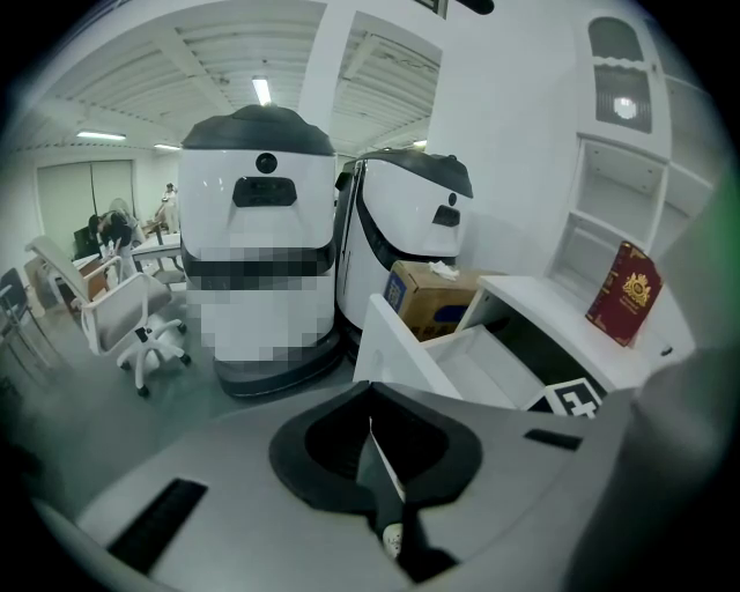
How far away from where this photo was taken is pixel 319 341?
80.2cm

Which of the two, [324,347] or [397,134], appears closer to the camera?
[324,347]

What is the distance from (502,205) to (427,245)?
0.529 m

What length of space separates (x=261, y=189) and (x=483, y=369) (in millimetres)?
735

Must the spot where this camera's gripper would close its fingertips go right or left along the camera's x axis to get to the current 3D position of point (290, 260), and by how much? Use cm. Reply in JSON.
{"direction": "left", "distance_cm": 26.1}

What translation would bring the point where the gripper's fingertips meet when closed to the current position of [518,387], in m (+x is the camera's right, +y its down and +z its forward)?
(0.316, 0.149, 0.175)

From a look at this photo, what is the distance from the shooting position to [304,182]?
0.439 metres

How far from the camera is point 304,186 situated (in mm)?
446

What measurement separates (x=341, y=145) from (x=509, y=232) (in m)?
5.672

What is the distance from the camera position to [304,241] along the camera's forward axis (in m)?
0.531

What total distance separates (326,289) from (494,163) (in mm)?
1119

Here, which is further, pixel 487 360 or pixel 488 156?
pixel 488 156

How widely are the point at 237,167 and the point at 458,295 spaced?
0.684m

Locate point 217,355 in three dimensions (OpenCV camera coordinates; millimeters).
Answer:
(-606, 242, 549)

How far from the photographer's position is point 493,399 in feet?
0.978

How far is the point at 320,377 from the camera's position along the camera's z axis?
0.842 meters

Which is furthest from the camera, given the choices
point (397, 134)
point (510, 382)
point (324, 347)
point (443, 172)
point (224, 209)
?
point (397, 134)

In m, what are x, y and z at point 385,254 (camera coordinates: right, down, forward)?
(0.065, -0.165, 0.701)

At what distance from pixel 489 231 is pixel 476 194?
0.246 m

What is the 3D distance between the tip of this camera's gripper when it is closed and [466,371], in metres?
0.354

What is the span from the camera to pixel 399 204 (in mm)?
611

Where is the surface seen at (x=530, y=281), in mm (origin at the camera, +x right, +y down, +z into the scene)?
(465, -40, 402)

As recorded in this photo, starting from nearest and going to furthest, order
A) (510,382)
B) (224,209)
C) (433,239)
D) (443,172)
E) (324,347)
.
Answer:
1. (510,382)
2. (224,209)
3. (443,172)
4. (433,239)
5. (324,347)

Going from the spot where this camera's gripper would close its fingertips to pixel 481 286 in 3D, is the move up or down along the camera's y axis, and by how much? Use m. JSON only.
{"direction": "up", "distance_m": 0.072}

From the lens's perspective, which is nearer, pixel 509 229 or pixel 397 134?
pixel 509 229

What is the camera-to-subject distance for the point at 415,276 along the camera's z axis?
467 millimetres

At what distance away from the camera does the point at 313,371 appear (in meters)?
0.779
